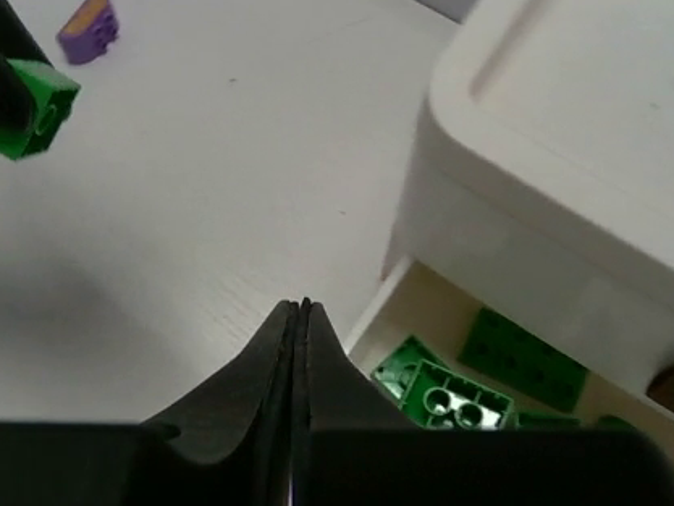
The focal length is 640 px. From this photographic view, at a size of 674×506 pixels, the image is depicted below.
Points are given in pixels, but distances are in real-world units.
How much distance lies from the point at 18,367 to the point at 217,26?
1.053 ft

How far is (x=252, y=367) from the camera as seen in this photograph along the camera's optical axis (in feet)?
0.333

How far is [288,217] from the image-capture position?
18.56 inches

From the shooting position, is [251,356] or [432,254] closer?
[251,356]

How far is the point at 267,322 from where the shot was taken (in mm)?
128

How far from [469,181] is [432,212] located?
0.112ft

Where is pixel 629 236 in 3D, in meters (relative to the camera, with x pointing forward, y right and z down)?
(0.195, 0.090, -0.005)

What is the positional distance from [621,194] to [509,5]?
0.264 feet

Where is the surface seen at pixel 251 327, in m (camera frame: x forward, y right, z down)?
(0.436, -0.059, 0.051)

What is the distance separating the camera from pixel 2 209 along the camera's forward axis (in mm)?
469

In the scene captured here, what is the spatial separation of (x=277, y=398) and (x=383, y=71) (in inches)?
18.65

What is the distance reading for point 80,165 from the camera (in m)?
0.486

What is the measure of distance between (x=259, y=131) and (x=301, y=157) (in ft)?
0.136

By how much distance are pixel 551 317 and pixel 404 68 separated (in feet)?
1.082

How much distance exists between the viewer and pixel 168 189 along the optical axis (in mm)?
479

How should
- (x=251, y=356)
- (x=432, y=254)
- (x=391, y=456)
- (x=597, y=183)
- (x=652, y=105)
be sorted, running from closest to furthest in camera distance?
(x=391, y=456) → (x=251, y=356) → (x=597, y=183) → (x=652, y=105) → (x=432, y=254)

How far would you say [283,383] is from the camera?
96mm

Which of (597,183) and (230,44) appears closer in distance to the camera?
(597,183)

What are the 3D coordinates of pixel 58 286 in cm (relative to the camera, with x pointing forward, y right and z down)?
(44.5, -19.7, 2.4)

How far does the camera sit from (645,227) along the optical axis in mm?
196

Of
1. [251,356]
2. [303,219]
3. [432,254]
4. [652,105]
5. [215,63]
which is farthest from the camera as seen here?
[215,63]

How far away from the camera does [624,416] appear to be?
1.079 ft

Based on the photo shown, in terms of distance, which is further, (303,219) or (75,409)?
(303,219)
